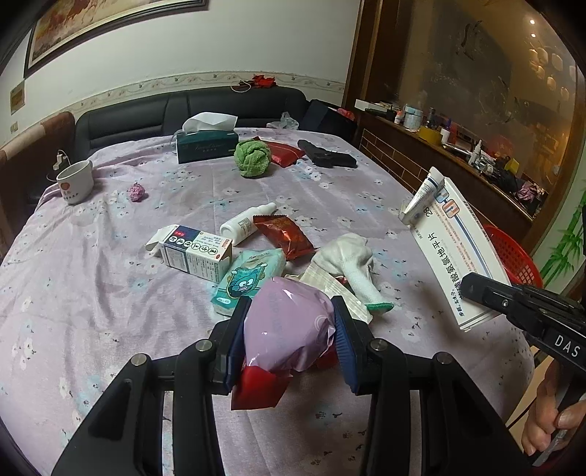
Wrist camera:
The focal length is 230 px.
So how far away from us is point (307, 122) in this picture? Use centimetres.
130.6 centimetres.

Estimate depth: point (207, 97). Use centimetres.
119.4 centimetres.

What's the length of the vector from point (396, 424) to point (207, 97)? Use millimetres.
1651 millimetres.

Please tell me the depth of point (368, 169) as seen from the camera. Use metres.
0.526 metres.

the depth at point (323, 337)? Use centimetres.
9.3 centimetres.

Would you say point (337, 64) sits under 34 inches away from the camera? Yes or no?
No.

